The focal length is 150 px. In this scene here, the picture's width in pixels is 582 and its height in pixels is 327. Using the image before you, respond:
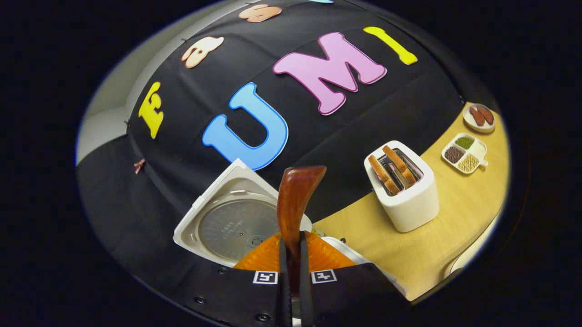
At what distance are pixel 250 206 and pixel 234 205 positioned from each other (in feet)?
0.09

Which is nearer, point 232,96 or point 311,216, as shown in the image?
point 232,96

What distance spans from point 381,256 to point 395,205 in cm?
18.5

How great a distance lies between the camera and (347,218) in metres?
0.47

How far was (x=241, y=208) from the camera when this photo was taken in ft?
0.70

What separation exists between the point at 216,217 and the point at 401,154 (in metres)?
0.42

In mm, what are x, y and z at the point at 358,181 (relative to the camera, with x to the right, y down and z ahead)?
(269, 70, 547)

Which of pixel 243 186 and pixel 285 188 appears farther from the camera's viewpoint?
pixel 243 186

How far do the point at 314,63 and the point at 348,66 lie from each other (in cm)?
12.2

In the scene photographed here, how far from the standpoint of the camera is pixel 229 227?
0.692 feet

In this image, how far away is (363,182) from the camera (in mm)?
546

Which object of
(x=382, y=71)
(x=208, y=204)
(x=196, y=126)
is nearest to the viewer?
(x=208, y=204)

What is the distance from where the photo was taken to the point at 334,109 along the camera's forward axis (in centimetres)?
44.8

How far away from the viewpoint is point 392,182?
0.773 ft

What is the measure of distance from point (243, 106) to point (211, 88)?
19.6 cm

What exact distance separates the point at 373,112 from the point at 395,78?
0.713ft

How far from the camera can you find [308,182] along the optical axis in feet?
0.33

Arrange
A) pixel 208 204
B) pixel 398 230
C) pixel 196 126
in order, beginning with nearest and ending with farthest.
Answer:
1. pixel 208 204
2. pixel 398 230
3. pixel 196 126

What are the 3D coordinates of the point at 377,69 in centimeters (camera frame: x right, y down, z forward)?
(32.1, -41.3, 35.0)

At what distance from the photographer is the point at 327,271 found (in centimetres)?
6.4

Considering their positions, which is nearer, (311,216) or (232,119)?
(232,119)

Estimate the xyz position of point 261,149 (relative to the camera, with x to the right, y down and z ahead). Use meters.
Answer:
(-0.113, -0.072, 0.523)

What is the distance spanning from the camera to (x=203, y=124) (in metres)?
0.51
